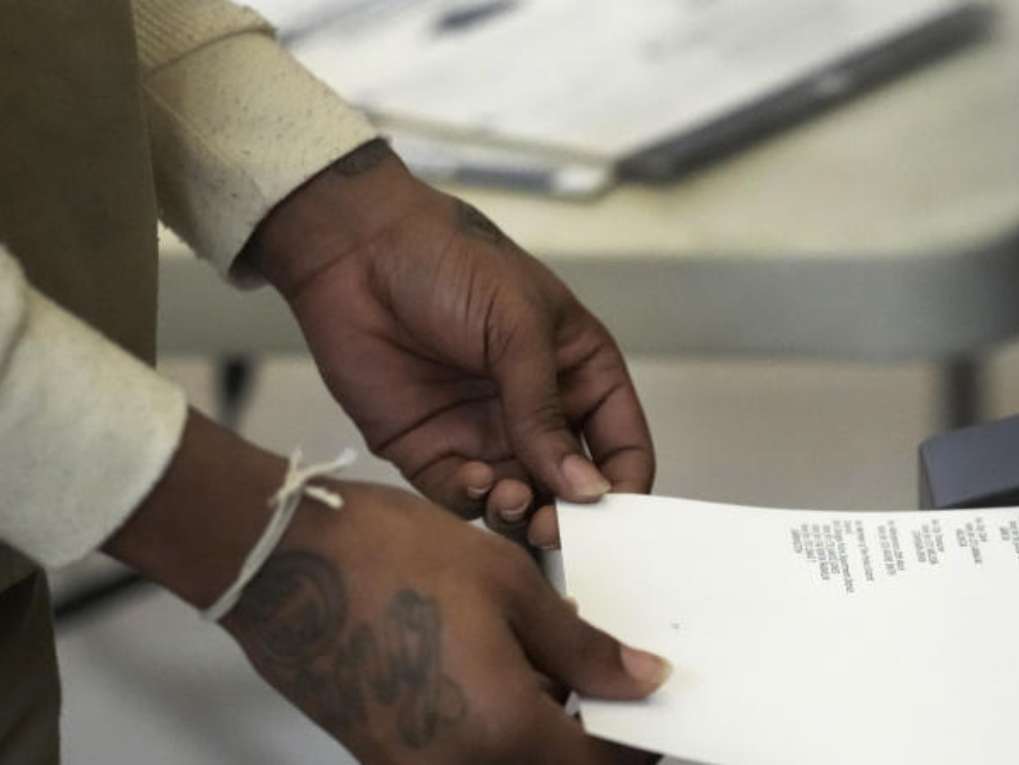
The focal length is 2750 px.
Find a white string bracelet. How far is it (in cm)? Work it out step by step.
Pixel: (280, 521)
Endpoints: (207, 620), (349, 448)
Size in pixels = sqrt((349 - 207)**2 + (620 - 448)**2) = 223 px
True size ~ 7.2 cm
Distance = focal length * true size / size in pixels = 2750 * 7.2 / 223 = 88.8 cm
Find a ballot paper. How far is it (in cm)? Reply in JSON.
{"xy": [941, 637], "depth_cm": 91.1}
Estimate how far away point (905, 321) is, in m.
1.240
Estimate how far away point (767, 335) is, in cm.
125.7
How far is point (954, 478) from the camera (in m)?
0.973
